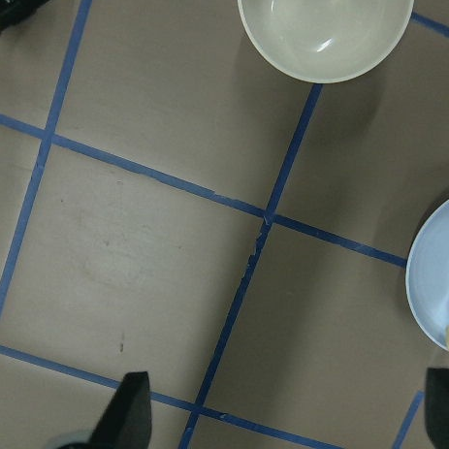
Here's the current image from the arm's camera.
the bowl at (x=321, y=32) in-plane gripper correction (centimetres; count right and up as positive) ... (5.6, 20.7)
fingertip plane to the bowl at (x=321, y=32) (centimetres) ... 30.8
